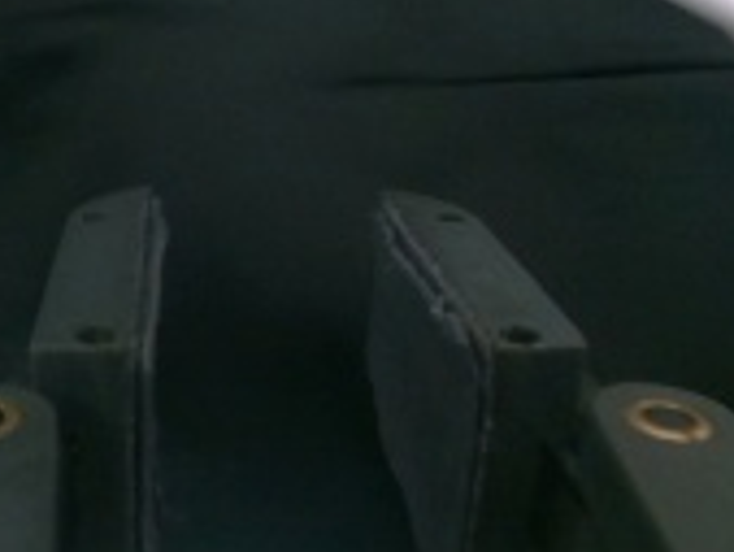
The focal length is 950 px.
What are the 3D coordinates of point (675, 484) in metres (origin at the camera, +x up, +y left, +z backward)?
(-0.013, -0.019, -0.066)

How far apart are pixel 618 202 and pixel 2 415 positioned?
0.16 meters

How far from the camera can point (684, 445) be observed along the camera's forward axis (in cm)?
7.1

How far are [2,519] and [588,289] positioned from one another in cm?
14.8

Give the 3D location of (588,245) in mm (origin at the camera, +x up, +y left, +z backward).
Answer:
(6, -42, -197)

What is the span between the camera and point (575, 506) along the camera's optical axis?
7.4 cm

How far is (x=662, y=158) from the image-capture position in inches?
8.39

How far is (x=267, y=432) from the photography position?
158 millimetres

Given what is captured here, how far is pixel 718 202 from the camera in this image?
0.680ft

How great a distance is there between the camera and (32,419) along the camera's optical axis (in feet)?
0.22

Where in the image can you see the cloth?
(349, 15)

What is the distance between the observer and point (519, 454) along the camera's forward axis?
0.08 metres

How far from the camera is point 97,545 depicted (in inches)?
2.89
